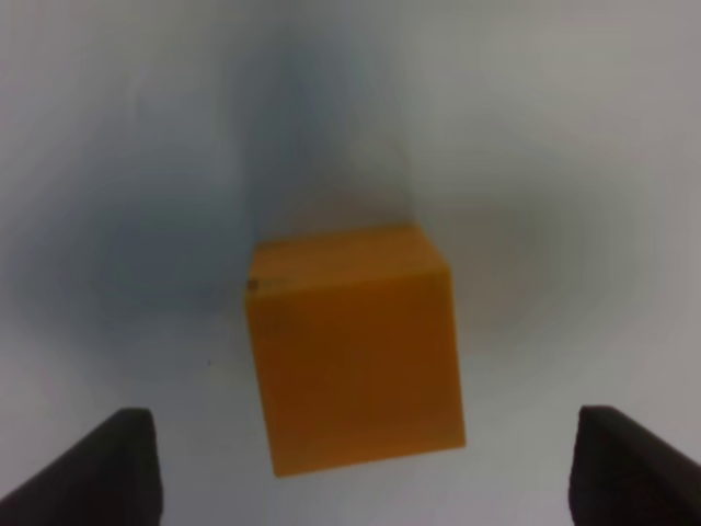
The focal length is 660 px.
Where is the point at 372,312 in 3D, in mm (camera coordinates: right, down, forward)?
(5, 11, 134)

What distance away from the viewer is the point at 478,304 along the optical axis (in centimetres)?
18.1

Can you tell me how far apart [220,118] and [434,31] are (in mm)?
56

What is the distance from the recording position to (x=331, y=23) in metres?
0.16

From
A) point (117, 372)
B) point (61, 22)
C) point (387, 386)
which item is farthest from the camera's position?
point (117, 372)

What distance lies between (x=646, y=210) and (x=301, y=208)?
0.09 meters

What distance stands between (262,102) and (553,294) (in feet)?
0.30

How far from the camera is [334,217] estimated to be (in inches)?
6.82

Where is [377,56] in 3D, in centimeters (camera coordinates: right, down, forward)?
(0.7, -5.0, 16.4)

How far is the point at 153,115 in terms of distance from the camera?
165mm

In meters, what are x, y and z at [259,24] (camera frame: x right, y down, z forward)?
(-0.022, -0.056, 0.161)

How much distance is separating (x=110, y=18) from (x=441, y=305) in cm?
10.3

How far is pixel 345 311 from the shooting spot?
13.4cm

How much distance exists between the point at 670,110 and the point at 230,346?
13.0 cm

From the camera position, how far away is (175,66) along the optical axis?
0.531ft

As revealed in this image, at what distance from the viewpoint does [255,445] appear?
7.43 inches

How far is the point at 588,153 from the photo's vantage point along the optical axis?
0.17 metres

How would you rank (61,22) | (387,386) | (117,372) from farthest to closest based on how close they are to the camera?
(117,372) → (61,22) → (387,386)

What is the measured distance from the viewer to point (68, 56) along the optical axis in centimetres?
16.0

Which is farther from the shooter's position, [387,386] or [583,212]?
[583,212]

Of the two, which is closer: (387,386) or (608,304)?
(387,386)

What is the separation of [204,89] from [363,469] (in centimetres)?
11.3

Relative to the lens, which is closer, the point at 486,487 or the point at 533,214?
the point at 533,214
